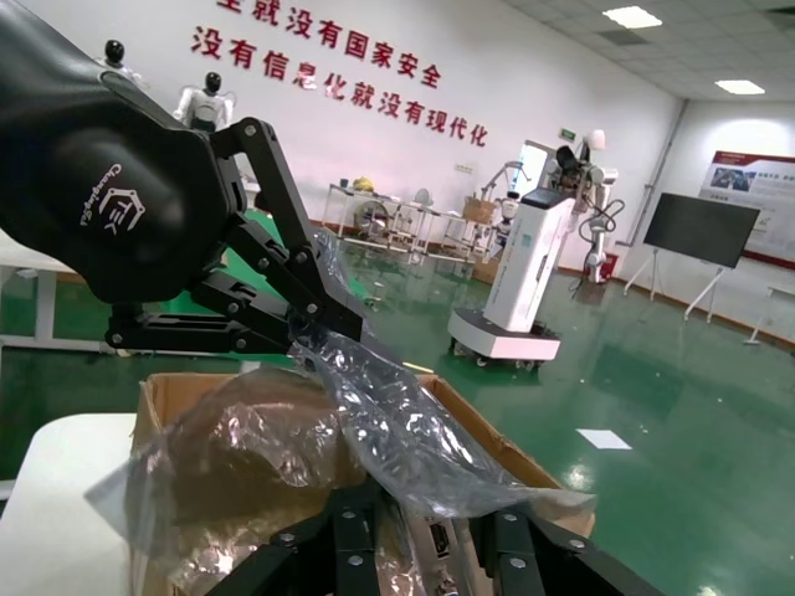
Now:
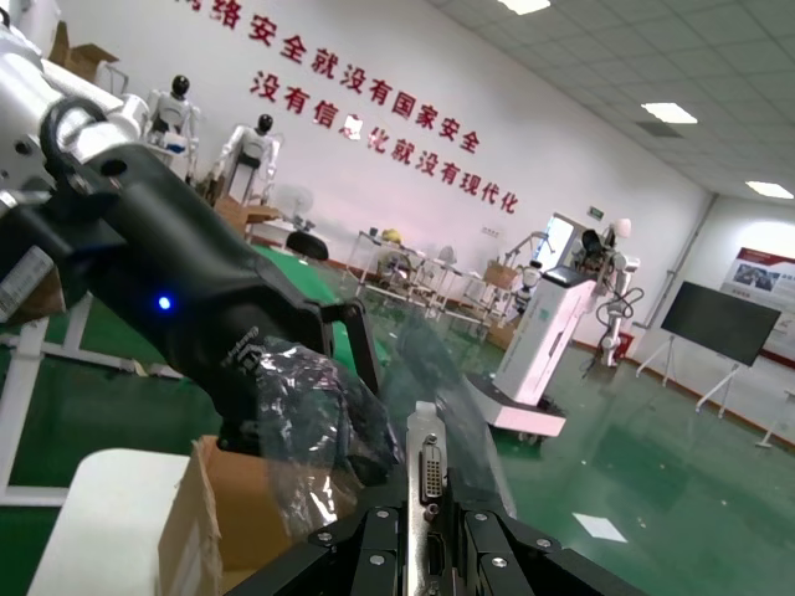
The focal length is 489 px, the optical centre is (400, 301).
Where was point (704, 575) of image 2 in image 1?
[707, 469]
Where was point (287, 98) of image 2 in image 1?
[233, 53]
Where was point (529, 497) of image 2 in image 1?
[532, 420]
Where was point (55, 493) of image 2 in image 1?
hidden
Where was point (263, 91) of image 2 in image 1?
[206, 48]
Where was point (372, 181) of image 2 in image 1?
[335, 131]
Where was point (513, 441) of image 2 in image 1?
[510, 370]
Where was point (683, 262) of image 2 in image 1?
[660, 174]
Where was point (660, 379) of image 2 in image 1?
[647, 294]
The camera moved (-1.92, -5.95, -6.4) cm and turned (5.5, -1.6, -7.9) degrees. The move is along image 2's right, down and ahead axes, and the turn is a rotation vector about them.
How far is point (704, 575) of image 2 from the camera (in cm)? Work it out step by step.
Same point in image 1: (707, 469)
Lens distortion: small
Corrected for the turn = (707, 469) rotated by (-5.5, 1.6, 7.9) degrees = (709, 572)
Shift in x = 709 - 704 = 5 px, too small to triangulate
Depth ~ 255.3 cm
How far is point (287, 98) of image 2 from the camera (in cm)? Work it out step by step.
Same point in image 1: (233, 53)
Lens distortion: small
Corrected for the turn = (233, 53) rotated by (-5.5, 1.6, 7.9) degrees = (286, 93)
Shift in y = 93 - 98 = -5 px, too small to triangulate
Depth ~ 609.2 cm
